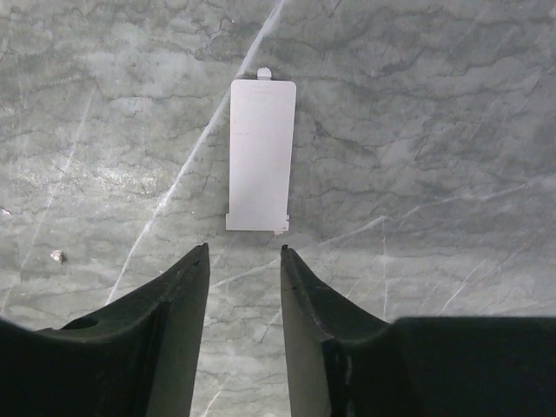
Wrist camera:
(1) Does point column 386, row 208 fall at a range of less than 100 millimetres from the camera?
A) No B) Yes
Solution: A) No
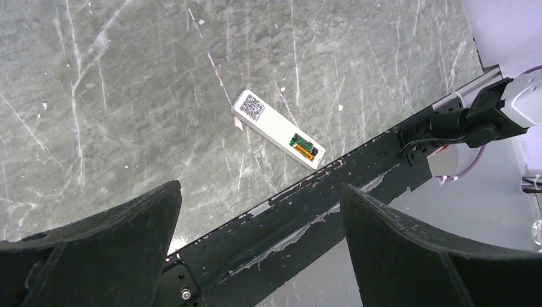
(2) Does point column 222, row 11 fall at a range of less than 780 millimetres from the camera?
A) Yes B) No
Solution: A) Yes
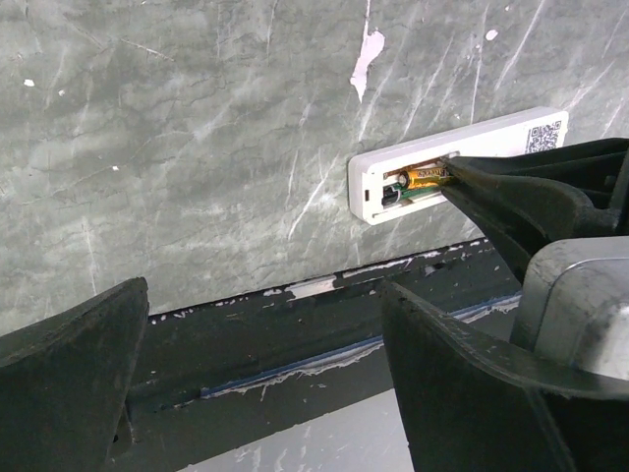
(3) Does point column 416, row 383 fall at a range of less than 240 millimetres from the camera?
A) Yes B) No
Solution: A) Yes
